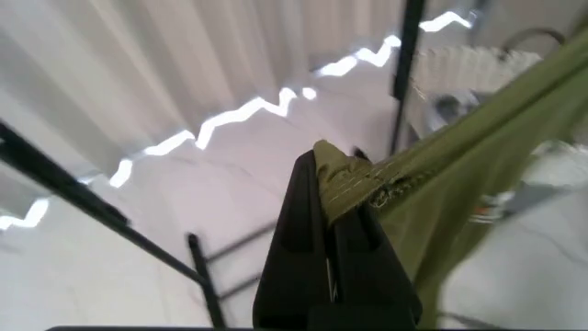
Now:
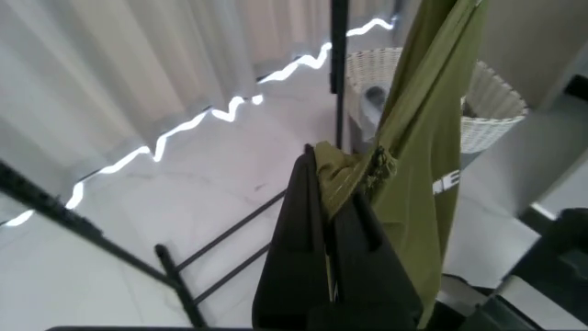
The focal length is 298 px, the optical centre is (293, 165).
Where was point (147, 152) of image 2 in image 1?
[192, 137]
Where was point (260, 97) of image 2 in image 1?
[312, 92]
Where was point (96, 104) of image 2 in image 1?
[149, 85]
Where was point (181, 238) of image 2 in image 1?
[214, 230]
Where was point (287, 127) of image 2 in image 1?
[336, 127]
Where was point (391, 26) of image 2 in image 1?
[471, 24]
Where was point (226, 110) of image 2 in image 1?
[277, 103]
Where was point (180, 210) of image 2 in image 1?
[217, 201]
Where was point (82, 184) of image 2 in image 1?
[130, 163]
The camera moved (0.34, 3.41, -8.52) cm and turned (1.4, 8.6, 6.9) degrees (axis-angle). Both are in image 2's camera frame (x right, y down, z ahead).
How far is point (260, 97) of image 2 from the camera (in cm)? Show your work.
In image 1: (312, 92)
Lens distortion: small
Without the rotation = (312, 92) rotated by (-1.4, -8.6, -6.9) degrees = (259, 100)
Disparity in y = 100 − 97 = 3 px, too small to triangulate
Depth by eye ≈ 157.2 cm
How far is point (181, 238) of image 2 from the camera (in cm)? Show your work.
In image 1: (214, 230)
Lens distortion: small
Without the rotation = (214, 230) rotated by (-1.4, -8.6, -6.9) degrees = (173, 254)
Disparity in y = 254 − 238 = 16 px
Pixels from centre = 254 − 165 = 89 px
Depth = (focal length × move down − pixels from centre × move ahead) / disparity = (298 × 3.41 − 89 × (-8.52)) / 16 = (1016.18 − (-758.28)) / 16 = 1774.46 / 16 = 110.9 cm
